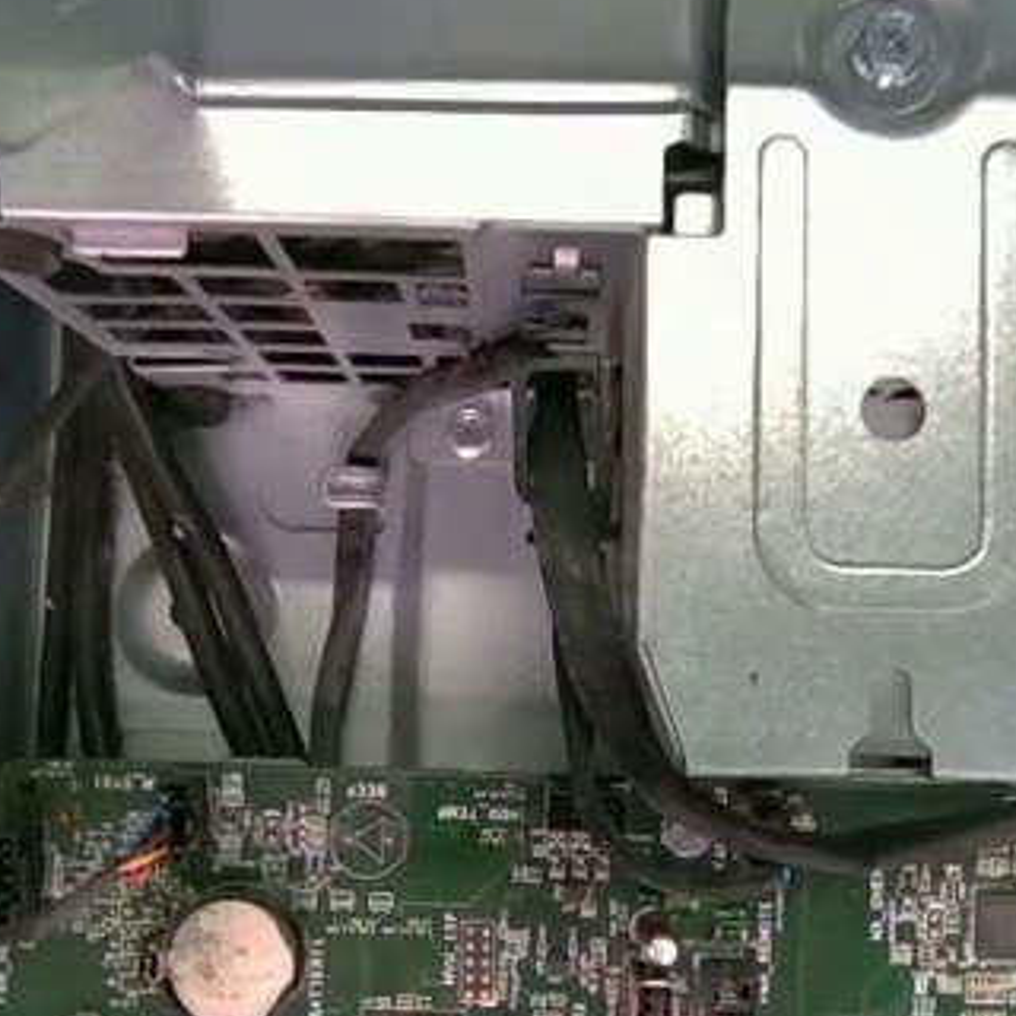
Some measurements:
1. Assuming the camera doesn't move, which way should the round silver coin battery at pixel (230, 963) be pushed sideways so it sits in the horizontal centre of the image?
(A) right (B) left
A
2. Would the robot find the round silver coin battery at pixel (230, 963) narrow enough for its fingers, which open to 4 cm?
(A) Yes (B) No
A
